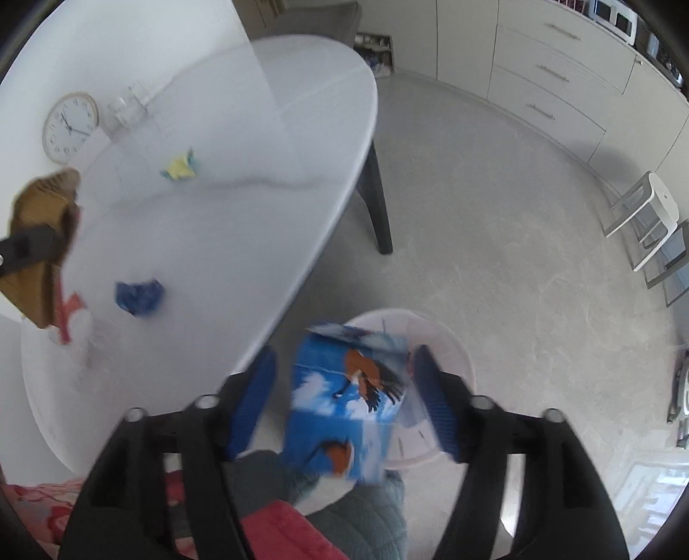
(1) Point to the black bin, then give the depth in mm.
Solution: not in the image
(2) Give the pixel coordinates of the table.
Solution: column 241, row 241
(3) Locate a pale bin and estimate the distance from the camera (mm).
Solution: column 448, row 345, 389 millimetres
